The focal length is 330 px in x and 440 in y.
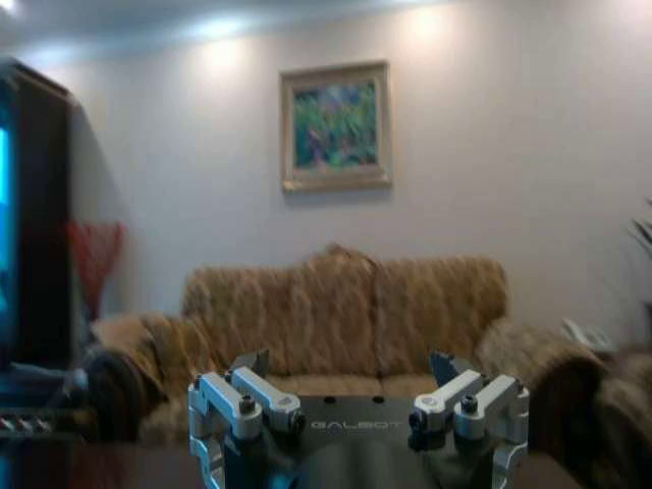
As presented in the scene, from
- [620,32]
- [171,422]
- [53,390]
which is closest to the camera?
[171,422]

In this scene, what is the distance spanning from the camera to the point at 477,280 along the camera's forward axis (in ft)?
6.18

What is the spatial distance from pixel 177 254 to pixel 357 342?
1474 mm

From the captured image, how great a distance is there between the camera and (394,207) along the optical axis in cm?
229.1

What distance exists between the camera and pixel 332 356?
6.339ft

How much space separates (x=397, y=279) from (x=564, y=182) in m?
1.22

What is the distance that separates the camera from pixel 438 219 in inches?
88.02

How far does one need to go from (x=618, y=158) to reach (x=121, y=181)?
11.579 feet

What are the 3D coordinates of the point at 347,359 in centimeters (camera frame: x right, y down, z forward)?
(11.6, 47.1, 191.6)

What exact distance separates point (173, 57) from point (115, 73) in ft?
1.74

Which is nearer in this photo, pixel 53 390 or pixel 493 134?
pixel 53 390

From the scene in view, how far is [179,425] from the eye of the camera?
4.770 feet

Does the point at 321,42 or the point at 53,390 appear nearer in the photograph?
the point at 53,390

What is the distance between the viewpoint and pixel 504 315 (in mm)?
1861

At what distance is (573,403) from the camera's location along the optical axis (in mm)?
1233

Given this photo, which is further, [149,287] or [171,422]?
[149,287]

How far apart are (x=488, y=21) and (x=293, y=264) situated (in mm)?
1824

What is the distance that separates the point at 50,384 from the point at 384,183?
2.18 meters

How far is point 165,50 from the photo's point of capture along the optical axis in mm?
2614

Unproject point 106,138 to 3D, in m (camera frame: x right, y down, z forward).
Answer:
(-1.797, -0.686, 2.667)

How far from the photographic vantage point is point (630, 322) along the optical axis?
2.04 meters

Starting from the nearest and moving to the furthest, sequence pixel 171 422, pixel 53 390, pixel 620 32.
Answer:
1. pixel 171 422
2. pixel 53 390
3. pixel 620 32

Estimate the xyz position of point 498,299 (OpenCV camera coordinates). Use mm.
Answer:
(966, 205, 1858)
